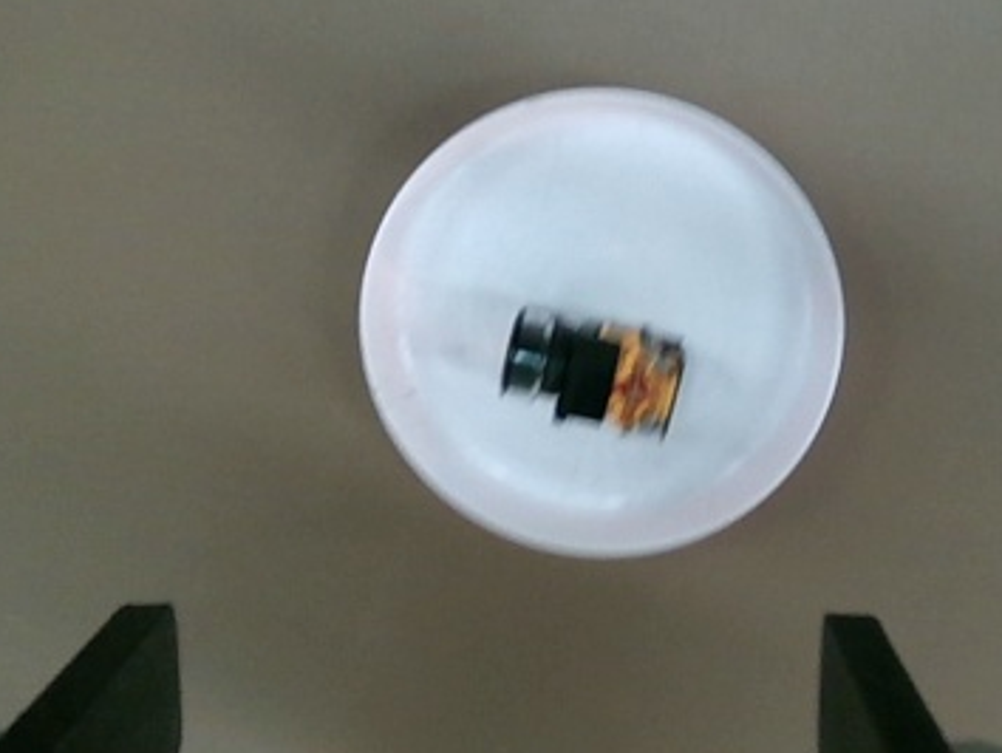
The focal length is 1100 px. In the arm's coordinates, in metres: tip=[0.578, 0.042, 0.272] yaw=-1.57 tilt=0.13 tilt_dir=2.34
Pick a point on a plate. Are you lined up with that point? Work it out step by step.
Plate: at (604, 196)
Spot straight below the gripper: (611, 255)
Gap right in the image ≈ -0.003 m
Gap up in the image ≈ 0.024 m
Image right, in the arm's axes = (cos(yaw), sin(yaw)) = (cos(-1.57), sin(-1.57)) = (0.001, -1.000)
Image up, in the arm's axes = (-sin(yaw), cos(yaw)) = (1.000, 0.001)
Move = gap right * image right + gap up * image up = -0.003 * (0.001, -1.000) + 0.024 * (1.000, 0.001) = (0.024, 0.003) m
Target = tip + move = (0.578, 0.042) + (0.024, 0.003) = (0.602, 0.045) m
Distance to move = sqrt(0.024^2 + 0.003^2) = 0.024 m
Lined up (within 0.02 m)? 0.024 >= 0.02, so no
